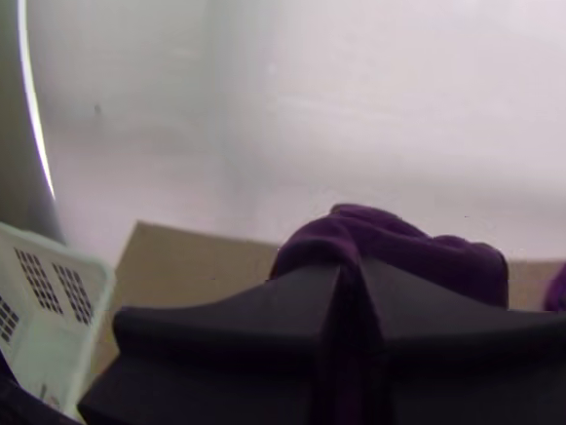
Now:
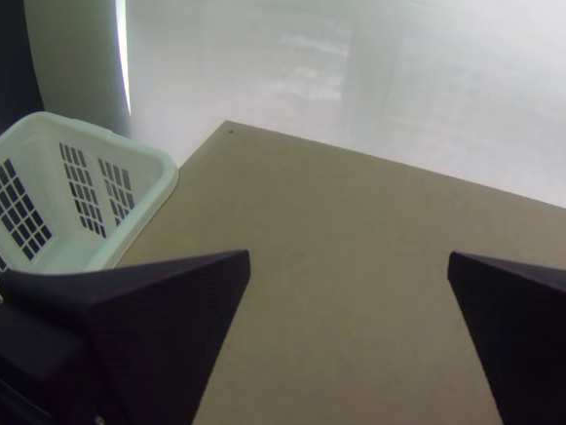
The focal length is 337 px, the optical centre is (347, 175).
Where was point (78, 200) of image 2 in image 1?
[36, 289]
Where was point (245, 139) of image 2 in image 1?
[155, 238]
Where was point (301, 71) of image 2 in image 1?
[187, 170]
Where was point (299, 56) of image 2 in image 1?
[184, 159]
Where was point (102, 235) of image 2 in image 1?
[60, 313]
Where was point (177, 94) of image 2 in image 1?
[93, 186]
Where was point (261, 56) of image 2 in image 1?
[155, 160]
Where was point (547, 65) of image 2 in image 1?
[379, 148]
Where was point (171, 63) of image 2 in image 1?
[85, 163]
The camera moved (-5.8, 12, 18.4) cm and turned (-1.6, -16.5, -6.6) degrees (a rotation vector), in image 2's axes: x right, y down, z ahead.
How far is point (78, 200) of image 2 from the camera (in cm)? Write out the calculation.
In image 1: (36, 289)
Lens distortion: too large to triangulate
Depth by eye: about 47.7 cm
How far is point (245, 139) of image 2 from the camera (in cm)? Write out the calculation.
In image 1: (155, 238)
Lens distortion: too large to triangulate
Depth by eye: about 45.8 cm
